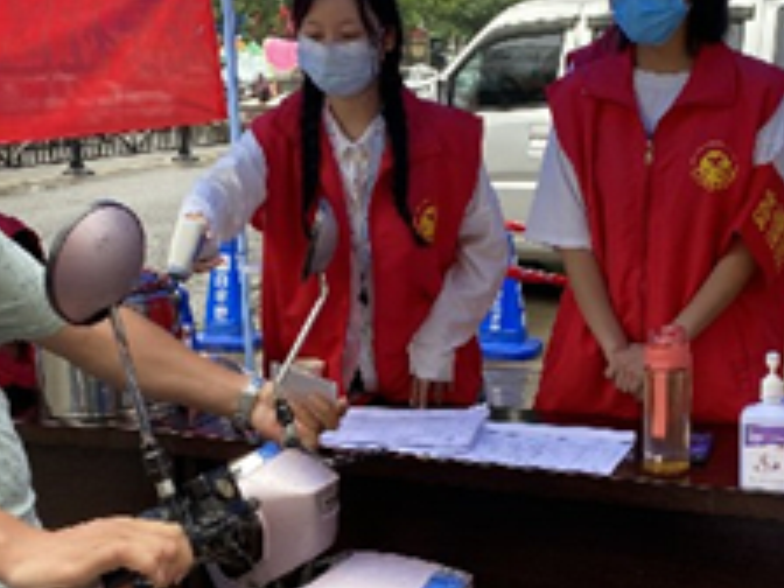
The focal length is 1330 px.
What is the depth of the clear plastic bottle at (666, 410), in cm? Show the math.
Endpoints: (668, 326), (665, 476)
True span ≈ 28.3 cm
Span in the image = √((668 - 665)² + (476 - 326)²) = 150 px
Distance from the camera = focal length × true span / span in the image = 1330 × 28.3 / 150 = 250.9 cm
